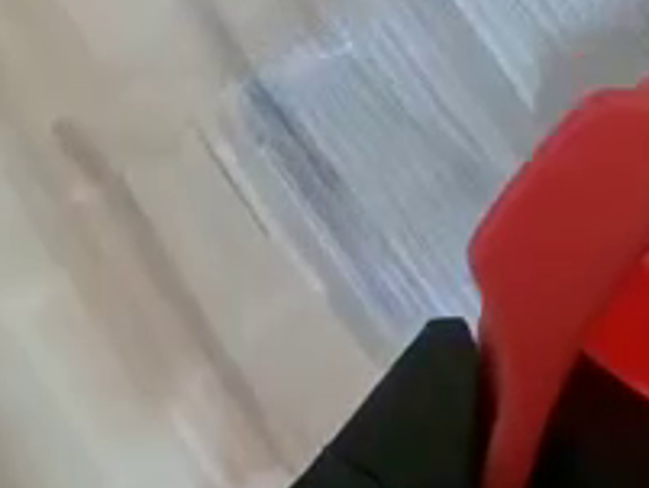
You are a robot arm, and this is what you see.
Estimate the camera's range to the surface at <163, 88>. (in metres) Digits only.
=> 0.225
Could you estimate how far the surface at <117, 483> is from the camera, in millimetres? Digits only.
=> 257
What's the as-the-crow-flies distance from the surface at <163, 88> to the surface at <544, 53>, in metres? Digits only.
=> 0.083
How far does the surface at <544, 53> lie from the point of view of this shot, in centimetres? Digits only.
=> 19.0
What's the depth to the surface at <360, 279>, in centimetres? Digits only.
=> 21.7
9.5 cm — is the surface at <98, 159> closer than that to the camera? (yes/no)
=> no
